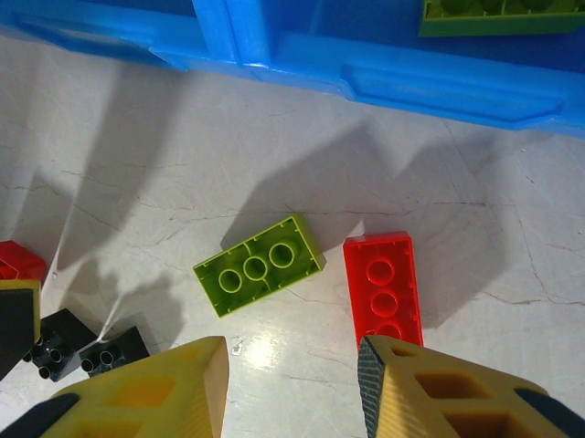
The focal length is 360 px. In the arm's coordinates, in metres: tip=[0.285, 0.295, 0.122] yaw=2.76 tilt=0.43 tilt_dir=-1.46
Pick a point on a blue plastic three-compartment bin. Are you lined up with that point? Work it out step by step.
Blue plastic three-compartment bin: at (354, 49)
Going straight down, the gripper lands at: (334, 267)
Error right in the picture ~ 0.012 m
Error up in the picture ~ 0.093 m
Picture right, in the arm's axes = (cos(yaw), sin(yaw)) = (cos(2.76), sin(2.76)) = (-0.928, 0.372)
Picture up, in the arm's axes = (-sin(yaw), cos(yaw)) = (-0.372, -0.928)
Move = error right * picture right + error up * picture up = 0.012 * (-0.928, 0.372) + 0.093 * (-0.372, -0.928) = (-0.046, -0.082) m
Goal = tip + move = (0.285, 0.295) + (-0.046, -0.082) = (0.239, 0.213) m
Length of the move = sqrt((-0.046)**2 + (-0.082)**2) = 0.094 m
Lined up (within 0.02 m)? 0.094 >= 0.02, so no
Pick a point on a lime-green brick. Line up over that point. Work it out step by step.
Lime-green brick: at (283, 255)
Going straight down, the gripper lands at: (334, 267)
Error right in the picture ~ -0.026 m
Error up in the picture ~ 0.009 m
Picture right, in the arm's axes = (cos(yaw), sin(yaw)) = (cos(2.76), sin(2.76)) = (-0.928, 0.372)
Picture up, in the arm's axes = (-sin(yaw), cos(yaw)) = (-0.372, -0.928)
Move = error right * picture right + error up * picture up = -0.026 * (-0.928, 0.372) + 0.009 * (-0.372, -0.928) = (0.021, -0.018) m
Goal = tip + move = (0.285, 0.295) + (0.021, -0.018) = (0.306, 0.277) m
Length of the move = sqrt(0.021**2 + (-0.018)**2) = 0.028 m
Lined up to begin with (within 0.02 m)? 0.028 >= 0.02, so no
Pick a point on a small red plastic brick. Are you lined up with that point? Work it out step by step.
Small red plastic brick: at (378, 260)
Going straight down, the gripper lands at: (334, 267)
Error right in the picture ~ 0.022 m
Error up in the picture ~ 0.009 m
Picture right, in the arm's axes = (cos(yaw), sin(yaw)) = (cos(2.76), sin(2.76)) = (-0.928, 0.372)
Picture up, in the arm's axes = (-sin(yaw), cos(yaw)) = (-0.372, -0.928)
Move = error right * picture right + error up * picture up = 0.022 * (-0.928, 0.372) + 0.009 * (-0.372, -0.928) = (-0.024, 0.000) m
Goal = tip + move = (0.285, 0.295) + (-0.024, 0.000) = (0.261, 0.295) m
Length of the move = sqrt((-0.024)**2 + 0.000**2) = 0.024 m
Lined up (within 0.02 m)? 0.024 >= 0.02, so no
